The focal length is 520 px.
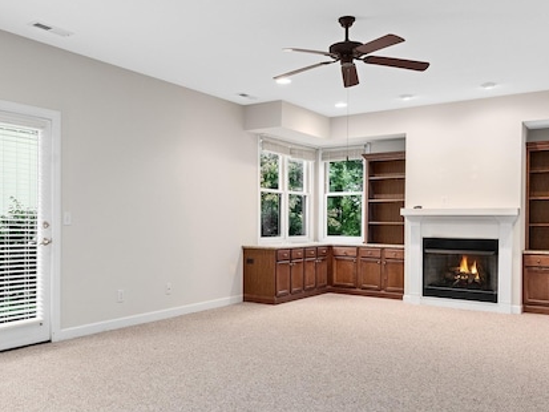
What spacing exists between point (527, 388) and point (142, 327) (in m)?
3.63

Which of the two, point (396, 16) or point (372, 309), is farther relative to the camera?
point (372, 309)

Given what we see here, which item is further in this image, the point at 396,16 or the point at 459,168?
the point at 459,168

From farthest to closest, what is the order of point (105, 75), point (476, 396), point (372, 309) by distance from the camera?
point (372, 309)
point (105, 75)
point (476, 396)

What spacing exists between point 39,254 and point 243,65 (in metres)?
2.79

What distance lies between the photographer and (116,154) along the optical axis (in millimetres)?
5451

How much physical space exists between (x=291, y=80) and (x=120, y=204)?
2.41 meters

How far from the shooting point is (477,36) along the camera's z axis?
4730mm

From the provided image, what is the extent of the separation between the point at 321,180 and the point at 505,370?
17.7 ft

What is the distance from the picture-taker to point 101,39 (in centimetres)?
470

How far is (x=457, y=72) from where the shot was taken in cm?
584

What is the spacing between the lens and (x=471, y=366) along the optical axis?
4205mm

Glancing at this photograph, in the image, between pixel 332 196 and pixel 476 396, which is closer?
pixel 476 396

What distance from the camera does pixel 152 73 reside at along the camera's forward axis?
5792mm

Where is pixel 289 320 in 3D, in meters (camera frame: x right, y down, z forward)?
(0.16, 1.32, 5.95)

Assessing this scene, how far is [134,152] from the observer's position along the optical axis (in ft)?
18.6

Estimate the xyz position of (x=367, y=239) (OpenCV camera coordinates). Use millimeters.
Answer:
(1490, 551, 8449)

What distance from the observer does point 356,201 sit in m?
8.89

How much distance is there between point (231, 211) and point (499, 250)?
11.6ft

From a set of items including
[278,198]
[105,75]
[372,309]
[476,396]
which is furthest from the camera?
[278,198]

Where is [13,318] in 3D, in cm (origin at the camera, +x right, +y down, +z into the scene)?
(-232, 100, 449)

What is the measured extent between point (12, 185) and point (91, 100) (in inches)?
47.7

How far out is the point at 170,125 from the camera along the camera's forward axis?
20.3 feet
